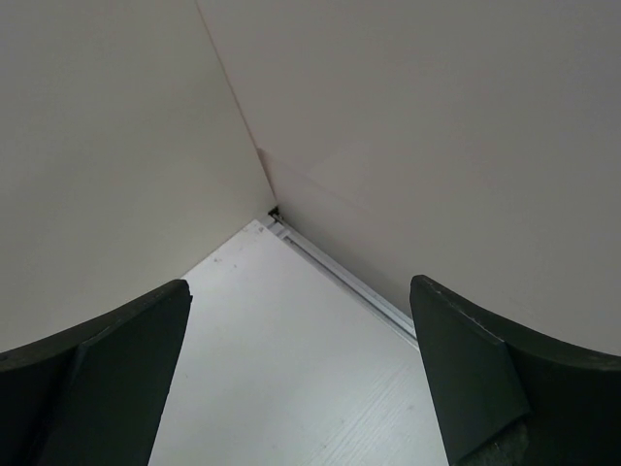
Estimate the distance between the camera and the surface at (310, 369).
approx. 55.1 cm
Depth comparison between the surface at (59, 184) and the surface at (604, 315): which is farther?
the surface at (59, 184)
does the camera sit more than 20 cm from the surface at (399, 422)
yes
Say which is more distant from the camera: the surface at (203, 282) or the surface at (165, 371).
the surface at (203, 282)
What's the z-distance of the surface at (368, 64) from the camera?
approx. 33.6 cm
How much is the distance from the surface at (203, 282) to the surface at (604, 315)?
approx. 57.6 cm
